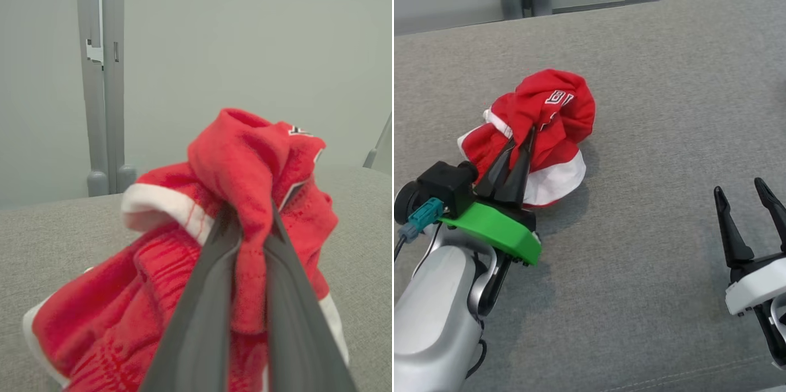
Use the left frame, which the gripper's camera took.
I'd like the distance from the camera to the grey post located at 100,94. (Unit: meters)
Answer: 0.572
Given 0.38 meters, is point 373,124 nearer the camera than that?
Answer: no
